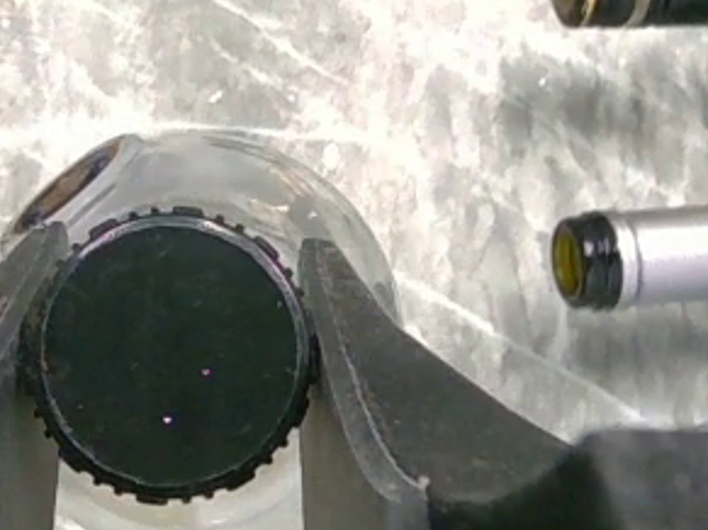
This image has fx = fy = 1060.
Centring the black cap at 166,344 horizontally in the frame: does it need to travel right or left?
Right.

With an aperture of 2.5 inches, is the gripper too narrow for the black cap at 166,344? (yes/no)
No.

